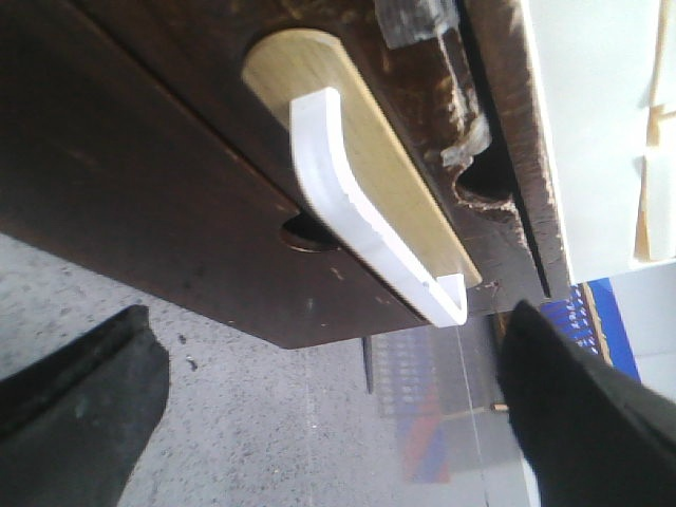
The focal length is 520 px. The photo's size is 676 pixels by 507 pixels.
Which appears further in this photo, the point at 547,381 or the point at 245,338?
the point at 245,338

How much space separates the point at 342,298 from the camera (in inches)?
11.81

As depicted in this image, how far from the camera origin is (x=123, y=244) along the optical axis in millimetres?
226

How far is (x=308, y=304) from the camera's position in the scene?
0.306m

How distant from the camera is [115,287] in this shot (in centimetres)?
26.1

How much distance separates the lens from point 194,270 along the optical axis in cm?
25.5

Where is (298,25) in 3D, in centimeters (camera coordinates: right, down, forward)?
(-1.0, -5.1, 13.0)

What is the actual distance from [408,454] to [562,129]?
491 millimetres

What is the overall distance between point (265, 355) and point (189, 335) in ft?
0.262

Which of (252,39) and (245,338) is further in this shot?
(245,338)

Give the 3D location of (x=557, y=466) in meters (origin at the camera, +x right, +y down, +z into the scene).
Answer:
(0.036, 0.039, 0.086)

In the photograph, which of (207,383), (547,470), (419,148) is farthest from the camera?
(207,383)

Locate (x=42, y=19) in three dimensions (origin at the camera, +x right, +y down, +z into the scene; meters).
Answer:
(-0.071, -0.051, 0.125)

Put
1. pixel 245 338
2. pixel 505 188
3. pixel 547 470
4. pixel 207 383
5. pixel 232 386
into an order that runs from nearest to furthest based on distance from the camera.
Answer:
pixel 547 470 → pixel 505 188 → pixel 207 383 → pixel 232 386 → pixel 245 338

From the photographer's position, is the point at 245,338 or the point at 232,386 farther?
the point at 245,338

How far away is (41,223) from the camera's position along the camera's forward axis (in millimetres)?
207

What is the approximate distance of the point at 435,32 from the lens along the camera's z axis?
13.4 cm

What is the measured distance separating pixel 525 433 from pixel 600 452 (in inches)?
0.82

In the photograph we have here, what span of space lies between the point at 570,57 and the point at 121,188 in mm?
154

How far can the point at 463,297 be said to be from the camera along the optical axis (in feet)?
0.865

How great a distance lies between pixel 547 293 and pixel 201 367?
0.215 metres

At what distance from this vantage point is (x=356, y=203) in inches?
5.84

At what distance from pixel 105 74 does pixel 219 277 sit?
13.9 centimetres
